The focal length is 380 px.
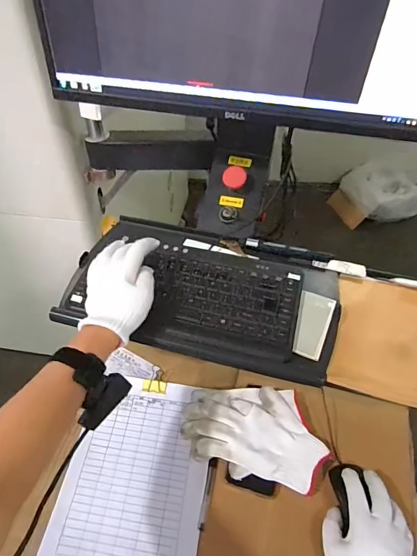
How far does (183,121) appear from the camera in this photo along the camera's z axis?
0.732 m

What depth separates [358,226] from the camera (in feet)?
6.080

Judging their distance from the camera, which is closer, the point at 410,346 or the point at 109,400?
the point at 109,400

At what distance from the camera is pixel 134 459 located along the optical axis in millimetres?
575

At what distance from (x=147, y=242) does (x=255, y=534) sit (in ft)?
1.389

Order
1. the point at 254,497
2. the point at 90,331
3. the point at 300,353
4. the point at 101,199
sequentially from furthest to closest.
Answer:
the point at 101,199 → the point at 254,497 → the point at 300,353 → the point at 90,331

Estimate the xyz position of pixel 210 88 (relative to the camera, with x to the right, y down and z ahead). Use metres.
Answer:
(0.002, -0.255, 0.527)

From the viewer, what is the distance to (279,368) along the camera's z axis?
0.470m

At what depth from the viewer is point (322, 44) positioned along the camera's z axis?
0.467 meters

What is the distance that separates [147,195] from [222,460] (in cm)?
113.9

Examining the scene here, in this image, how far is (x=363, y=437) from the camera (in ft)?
1.931

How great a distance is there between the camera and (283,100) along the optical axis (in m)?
0.516

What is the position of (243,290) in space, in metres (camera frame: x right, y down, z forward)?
(0.049, 0.019, 0.539)

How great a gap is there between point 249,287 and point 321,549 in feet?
1.168

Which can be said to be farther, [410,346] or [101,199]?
[101,199]

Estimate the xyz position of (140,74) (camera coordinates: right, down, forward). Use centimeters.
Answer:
(-9.5, -28.0, 53.6)

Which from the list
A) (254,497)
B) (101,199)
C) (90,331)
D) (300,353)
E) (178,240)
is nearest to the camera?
(90,331)

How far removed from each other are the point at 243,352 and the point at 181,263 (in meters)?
0.167

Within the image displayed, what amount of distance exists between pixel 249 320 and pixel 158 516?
0.307 meters

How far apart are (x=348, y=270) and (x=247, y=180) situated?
22.9cm

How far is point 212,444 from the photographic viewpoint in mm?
561

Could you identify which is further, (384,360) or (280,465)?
(280,465)

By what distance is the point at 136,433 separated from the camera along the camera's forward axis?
600mm
